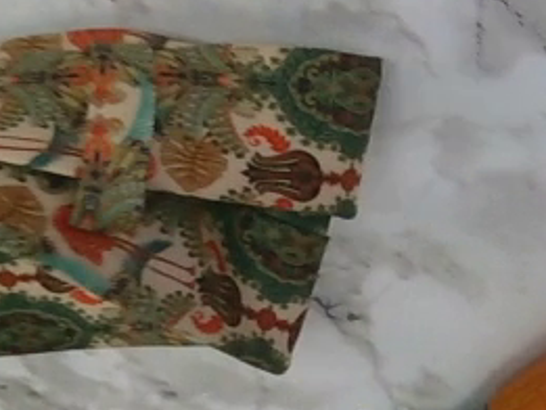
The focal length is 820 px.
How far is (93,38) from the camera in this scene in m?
0.185

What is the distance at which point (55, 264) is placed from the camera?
0.501 feet

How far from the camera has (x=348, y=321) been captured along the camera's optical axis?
0.237m

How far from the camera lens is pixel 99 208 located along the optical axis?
0.158 m

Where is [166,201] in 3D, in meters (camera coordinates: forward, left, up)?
(0.176, 0.023, 0.001)

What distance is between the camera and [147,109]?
16.5 centimetres

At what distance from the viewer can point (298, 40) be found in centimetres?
20.4

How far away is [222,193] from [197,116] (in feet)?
0.057

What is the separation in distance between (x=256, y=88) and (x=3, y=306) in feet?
0.319

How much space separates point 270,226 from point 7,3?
0.083 meters

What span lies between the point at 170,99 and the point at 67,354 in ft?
0.342

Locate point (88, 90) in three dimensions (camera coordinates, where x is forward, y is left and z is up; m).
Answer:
(0.172, 0.038, 0.023)

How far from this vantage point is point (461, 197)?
221 mm

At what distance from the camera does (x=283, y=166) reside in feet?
0.593

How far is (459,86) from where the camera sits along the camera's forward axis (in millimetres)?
210

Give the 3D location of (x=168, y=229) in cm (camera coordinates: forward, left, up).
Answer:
(17.4, 2.2, -0.5)

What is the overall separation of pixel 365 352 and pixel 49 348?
9.3 cm

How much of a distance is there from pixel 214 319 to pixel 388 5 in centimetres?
8.3
